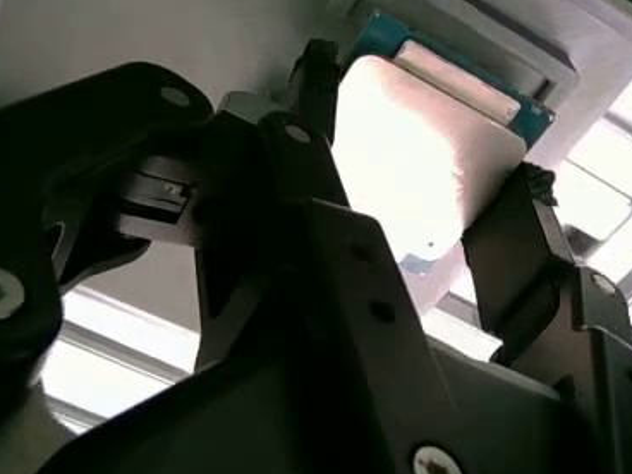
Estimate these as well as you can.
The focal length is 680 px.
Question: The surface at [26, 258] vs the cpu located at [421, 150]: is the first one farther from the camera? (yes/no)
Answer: No

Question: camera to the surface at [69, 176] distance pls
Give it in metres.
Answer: Approx. 0.085 metres

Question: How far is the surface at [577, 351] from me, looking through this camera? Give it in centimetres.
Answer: Approx. 9.7 centimetres

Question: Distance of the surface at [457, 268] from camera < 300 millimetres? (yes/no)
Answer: Yes

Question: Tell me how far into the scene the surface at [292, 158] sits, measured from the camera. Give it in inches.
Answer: Approx. 4.1 inches

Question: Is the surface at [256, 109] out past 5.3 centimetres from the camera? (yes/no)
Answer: Yes

